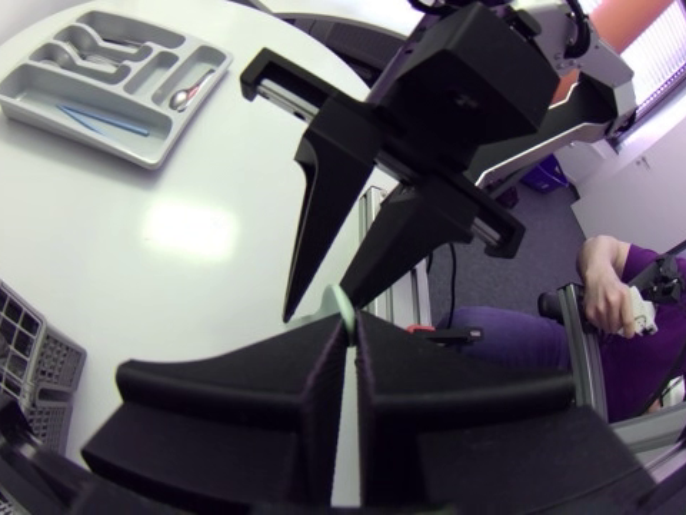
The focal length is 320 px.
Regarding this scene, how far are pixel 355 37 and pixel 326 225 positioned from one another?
7.098 feet

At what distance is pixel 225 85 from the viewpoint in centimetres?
46.8

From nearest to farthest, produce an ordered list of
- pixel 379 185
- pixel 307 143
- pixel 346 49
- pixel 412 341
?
pixel 412 341
pixel 307 143
pixel 379 185
pixel 346 49

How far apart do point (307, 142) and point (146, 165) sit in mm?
310

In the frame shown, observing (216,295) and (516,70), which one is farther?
(216,295)

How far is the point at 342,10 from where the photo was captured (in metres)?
0.828

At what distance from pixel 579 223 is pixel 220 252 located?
12.055 ft

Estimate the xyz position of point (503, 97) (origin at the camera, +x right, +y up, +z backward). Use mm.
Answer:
(49, 48, -82)

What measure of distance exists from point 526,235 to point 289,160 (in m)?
2.168

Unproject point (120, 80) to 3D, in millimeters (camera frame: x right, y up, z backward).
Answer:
(-350, 262, -358)

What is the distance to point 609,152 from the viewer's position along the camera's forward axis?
257.8cm

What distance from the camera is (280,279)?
0.380 m

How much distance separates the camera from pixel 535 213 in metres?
2.308

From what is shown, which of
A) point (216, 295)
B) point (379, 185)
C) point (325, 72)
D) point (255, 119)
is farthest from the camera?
point (325, 72)

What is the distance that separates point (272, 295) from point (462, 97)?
313mm

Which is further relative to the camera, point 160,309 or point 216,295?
point 216,295

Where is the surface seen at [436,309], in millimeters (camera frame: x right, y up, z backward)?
(429, -245, -1441)

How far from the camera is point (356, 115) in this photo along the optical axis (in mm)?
122

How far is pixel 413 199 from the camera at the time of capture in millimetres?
131

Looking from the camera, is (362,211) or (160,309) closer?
(160,309)

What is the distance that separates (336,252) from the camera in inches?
16.95

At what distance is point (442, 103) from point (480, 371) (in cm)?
10.3

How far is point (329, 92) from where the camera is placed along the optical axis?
12.5 centimetres
